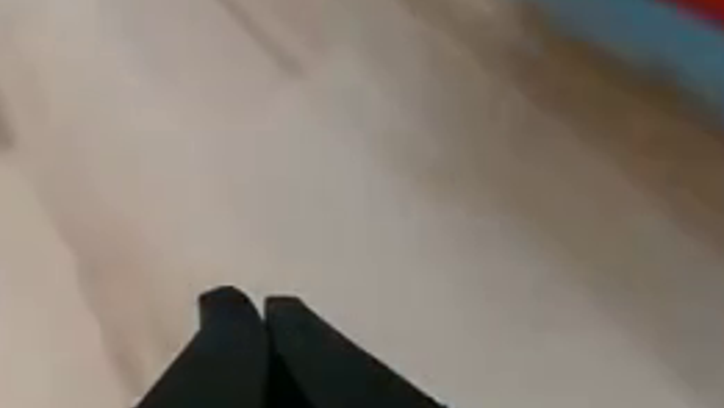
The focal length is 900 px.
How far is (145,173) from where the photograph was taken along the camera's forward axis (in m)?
0.239

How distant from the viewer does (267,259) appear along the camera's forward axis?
0.692ft

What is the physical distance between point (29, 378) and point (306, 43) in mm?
113

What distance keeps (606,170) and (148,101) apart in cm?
12.6

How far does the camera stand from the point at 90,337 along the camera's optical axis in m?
0.222

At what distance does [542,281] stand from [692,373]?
0.099 feet

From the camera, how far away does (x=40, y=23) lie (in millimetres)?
288

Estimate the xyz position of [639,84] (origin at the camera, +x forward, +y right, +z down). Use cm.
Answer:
(19.4, 5.4, -2.4)

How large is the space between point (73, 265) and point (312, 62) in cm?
8.3

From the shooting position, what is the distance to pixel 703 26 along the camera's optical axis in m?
0.170

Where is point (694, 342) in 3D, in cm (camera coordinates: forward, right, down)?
(16.8, 5.5, 2.4)

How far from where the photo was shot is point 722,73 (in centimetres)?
16.7

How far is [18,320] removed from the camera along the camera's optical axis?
234mm

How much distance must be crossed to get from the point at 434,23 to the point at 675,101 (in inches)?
2.29

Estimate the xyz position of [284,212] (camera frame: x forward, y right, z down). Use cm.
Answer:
(21.5, -1.9, 0.2)

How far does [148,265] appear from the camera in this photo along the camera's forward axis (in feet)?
0.737

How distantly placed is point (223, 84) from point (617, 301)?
11.6 cm

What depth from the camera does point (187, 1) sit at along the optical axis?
0.262m
